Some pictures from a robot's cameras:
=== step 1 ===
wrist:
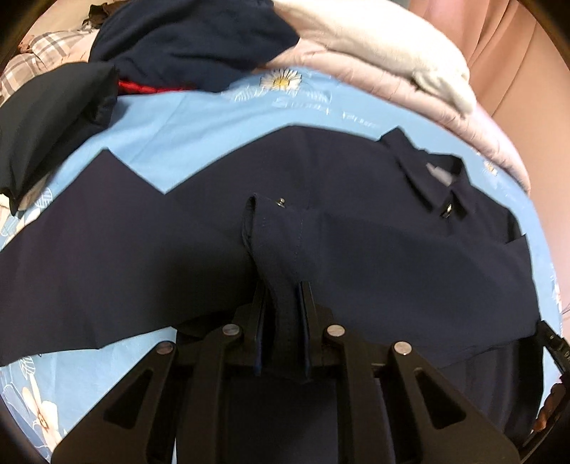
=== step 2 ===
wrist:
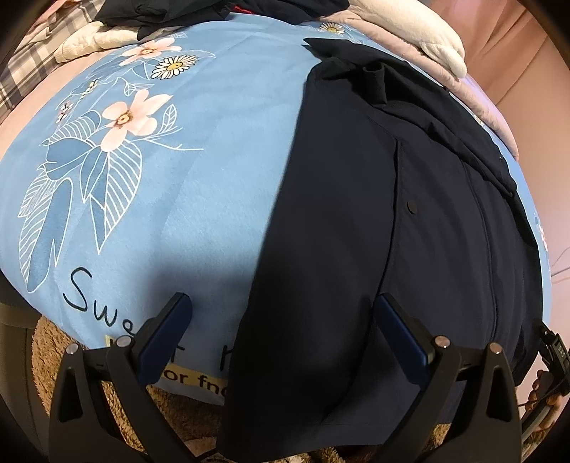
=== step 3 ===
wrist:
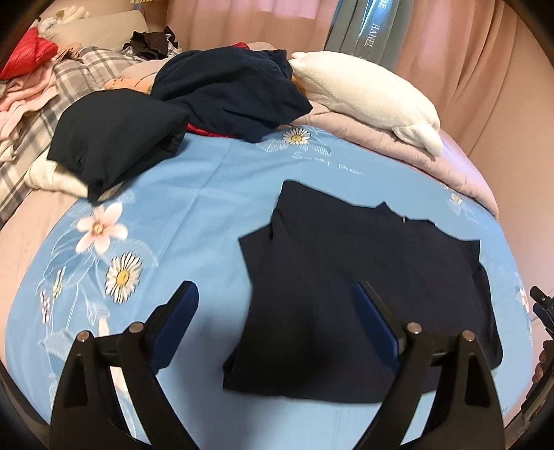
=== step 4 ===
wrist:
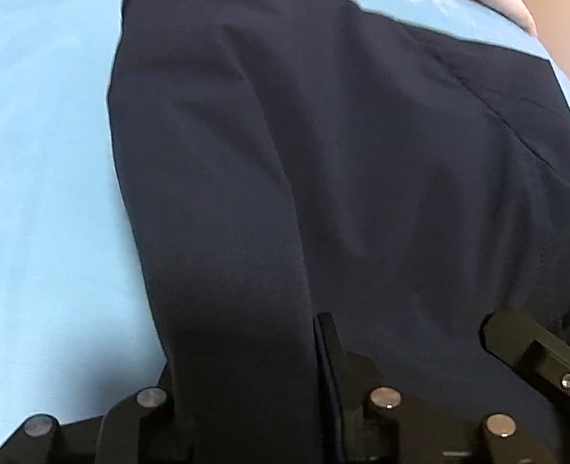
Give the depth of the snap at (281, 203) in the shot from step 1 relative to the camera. Roughly 17 centimetres
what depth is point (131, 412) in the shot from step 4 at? Roughly 7 centimetres
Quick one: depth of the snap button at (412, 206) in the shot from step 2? Roughly 16 centimetres
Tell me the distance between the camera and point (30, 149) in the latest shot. Roughly 18 centimetres
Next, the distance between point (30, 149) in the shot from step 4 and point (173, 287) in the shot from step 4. Roughly 16 centimetres
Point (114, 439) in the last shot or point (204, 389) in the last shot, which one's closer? Point (114, 439) in the last shot
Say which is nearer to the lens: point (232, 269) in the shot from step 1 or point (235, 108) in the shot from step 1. Point (232, 269) in the shot from step 1
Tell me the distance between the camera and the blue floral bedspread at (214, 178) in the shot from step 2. Roughly 14 centimetres
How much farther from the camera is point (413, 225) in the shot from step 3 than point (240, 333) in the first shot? 29 centimetres
